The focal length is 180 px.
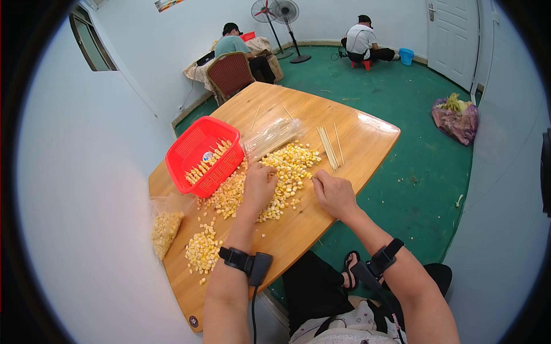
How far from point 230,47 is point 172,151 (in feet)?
4.978

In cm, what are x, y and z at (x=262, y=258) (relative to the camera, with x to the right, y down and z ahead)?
(-4.6, 15.9, 29.9)

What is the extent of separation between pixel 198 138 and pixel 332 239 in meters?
0.911

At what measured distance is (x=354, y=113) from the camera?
19.54 inches

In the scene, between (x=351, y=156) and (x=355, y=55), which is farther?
(x=355, y=55)

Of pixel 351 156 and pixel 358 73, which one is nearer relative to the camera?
pixel 351 156

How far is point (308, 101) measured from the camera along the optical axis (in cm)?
59.2

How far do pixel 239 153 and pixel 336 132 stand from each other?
0.281 metres

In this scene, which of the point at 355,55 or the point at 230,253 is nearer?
the point at 230,253

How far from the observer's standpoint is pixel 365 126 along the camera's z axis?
45.1cm

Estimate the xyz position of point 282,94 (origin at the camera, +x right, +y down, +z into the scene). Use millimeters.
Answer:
(-19, -323, 673)

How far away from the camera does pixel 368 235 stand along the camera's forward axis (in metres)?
0.268

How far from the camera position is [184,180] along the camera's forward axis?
0.513 m

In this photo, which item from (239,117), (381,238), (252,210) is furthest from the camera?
(239,117)

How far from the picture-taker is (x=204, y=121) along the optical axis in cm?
59.9

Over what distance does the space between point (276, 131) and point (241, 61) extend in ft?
4.361

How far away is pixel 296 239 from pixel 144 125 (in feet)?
7.581

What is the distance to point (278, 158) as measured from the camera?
1.462 feet

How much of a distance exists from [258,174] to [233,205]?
0.125 m

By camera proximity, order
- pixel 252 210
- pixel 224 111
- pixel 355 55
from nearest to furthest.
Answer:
pixel 252 210
pixel 224 111
pixel 355 55

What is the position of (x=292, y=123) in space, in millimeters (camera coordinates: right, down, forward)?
(15, -146, 508)

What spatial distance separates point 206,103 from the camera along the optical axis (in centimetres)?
281.6

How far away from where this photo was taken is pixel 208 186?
1.470 ft
